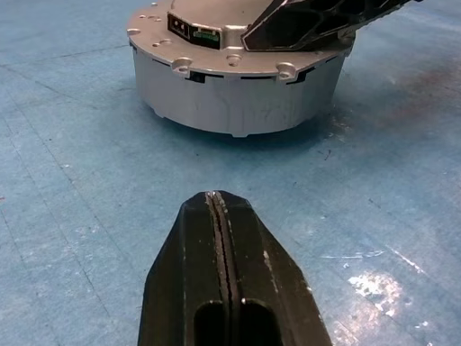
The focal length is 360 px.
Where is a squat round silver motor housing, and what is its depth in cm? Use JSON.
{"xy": [221, 87], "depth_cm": 12.7}
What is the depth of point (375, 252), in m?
0.113
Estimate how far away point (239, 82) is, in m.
0.123
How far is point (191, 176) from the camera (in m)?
0.140
